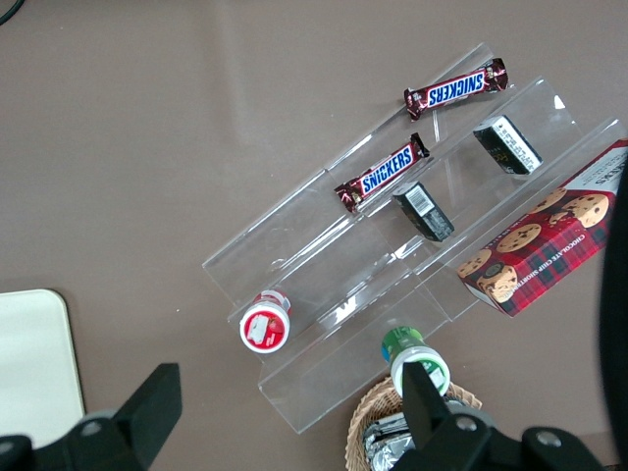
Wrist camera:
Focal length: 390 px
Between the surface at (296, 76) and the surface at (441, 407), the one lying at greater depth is the surface at (296, 76).
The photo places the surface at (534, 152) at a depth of 42.1 centimetres.
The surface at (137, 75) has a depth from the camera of 56.3 centimetres.
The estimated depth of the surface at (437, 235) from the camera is 43.6 centimetres.
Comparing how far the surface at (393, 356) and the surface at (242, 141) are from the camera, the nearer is the surface at (393, 356).
